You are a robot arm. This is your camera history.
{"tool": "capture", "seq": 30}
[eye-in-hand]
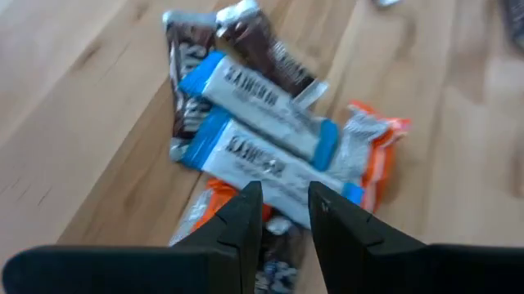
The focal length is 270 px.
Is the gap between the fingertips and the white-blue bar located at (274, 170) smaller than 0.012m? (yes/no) No
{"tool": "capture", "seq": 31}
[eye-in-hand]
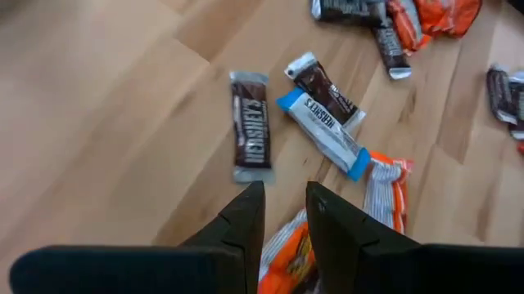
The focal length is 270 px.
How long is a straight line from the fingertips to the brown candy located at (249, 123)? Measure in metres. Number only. 0.103
